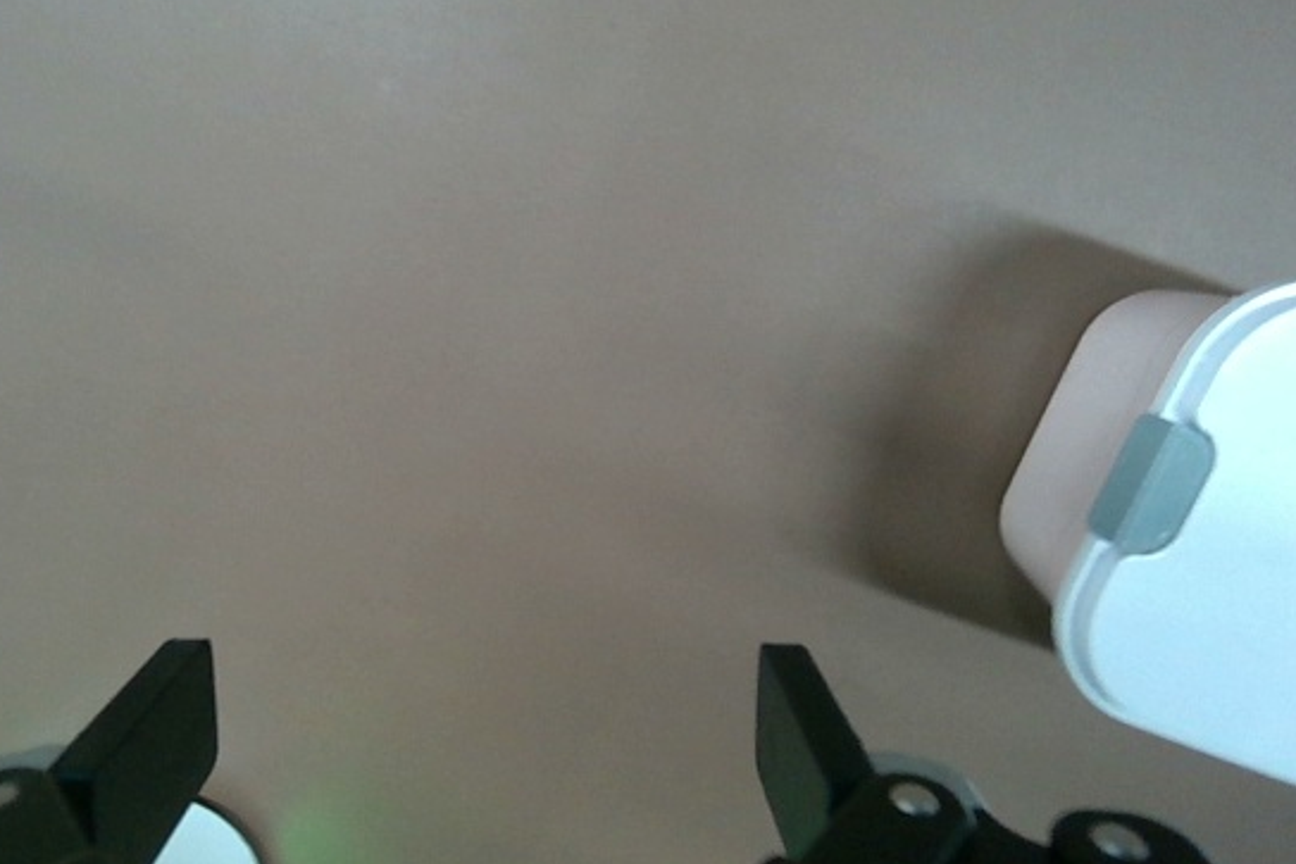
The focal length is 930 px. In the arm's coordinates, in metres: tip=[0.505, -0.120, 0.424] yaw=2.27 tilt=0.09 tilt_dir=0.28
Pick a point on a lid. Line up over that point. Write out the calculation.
Lid: pixel (1180, 600)
Going straight down, the gripper lands at: (553, 325)
Offset right in the image ≈ 0.307 m
Offset up in the image ≈ -0.115 m
Image right, in the arm's axes = (cos(yaw), sin(yaw)) = (cos(2.27), sin(2.27)) = (-0.644, 0.765)
Image up, in the arm's axes = (-sin(yaw), cos(yaw)) = (-0.765, -0.644)
Move = offset right × image right + offset up × image up = 0.307 × (-0.644, 0.765) + (-0.115) × (-0.765, -0.644) = (-0.110, 0.309) m
Goal = tip + move = (0.505, -0.120) + (-0.110, 0.309) = (0.395, 0.189) m
Distance to move = √((-0.110)² + 0.309²) = 0.328 m
Lined up before the move (within 0.02 m)? 0.328 ≥ 0.02, so no
